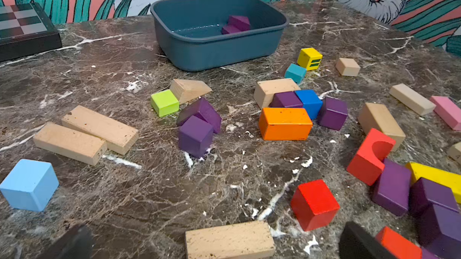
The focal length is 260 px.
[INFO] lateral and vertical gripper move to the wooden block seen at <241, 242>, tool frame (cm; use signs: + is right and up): (2.3, -11.6)
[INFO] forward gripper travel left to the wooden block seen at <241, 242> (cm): 7.6
